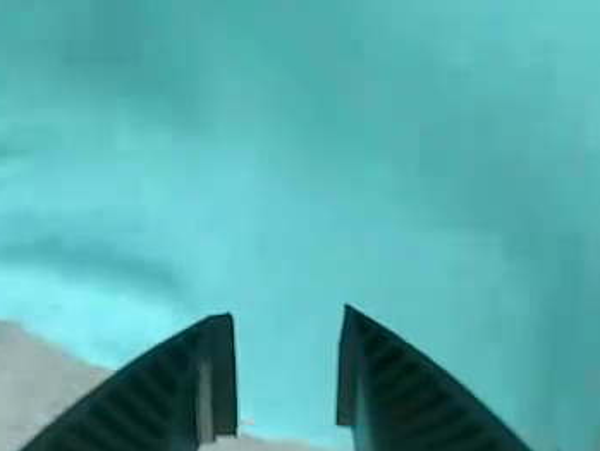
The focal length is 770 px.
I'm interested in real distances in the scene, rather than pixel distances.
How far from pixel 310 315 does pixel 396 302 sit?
2.1 centimetres

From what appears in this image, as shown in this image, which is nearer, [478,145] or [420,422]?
[420,422]

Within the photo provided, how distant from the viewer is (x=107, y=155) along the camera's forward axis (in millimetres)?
169

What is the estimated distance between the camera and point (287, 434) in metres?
0.20

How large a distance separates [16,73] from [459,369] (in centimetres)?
12.3

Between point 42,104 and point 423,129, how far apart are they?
0.08 m

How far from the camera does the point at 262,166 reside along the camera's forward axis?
0.559ft

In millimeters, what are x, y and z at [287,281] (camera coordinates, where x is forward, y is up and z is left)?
(182, -13, 3)

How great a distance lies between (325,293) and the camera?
183mm

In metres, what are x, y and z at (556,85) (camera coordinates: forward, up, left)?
(0.164, 0.029, -0.054)

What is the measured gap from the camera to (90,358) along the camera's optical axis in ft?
0.62

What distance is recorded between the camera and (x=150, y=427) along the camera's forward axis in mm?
105

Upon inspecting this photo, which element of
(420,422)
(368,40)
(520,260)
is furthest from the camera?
(520,260)

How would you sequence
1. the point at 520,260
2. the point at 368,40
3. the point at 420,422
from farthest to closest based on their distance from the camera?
the point at 520,260
the point at 368,40
the point at 420,422

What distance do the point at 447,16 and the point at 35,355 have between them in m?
0.12

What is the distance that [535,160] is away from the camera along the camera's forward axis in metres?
0.17

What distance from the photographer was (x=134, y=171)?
17.1 centimetres

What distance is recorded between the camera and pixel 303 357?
190mm

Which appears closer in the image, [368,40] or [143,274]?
[368,40]

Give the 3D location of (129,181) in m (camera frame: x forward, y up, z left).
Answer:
(0.172, 0.010, 0.038)

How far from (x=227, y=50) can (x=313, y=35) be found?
18mm

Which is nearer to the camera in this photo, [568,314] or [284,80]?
[284,80]

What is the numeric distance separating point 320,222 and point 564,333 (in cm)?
6.5
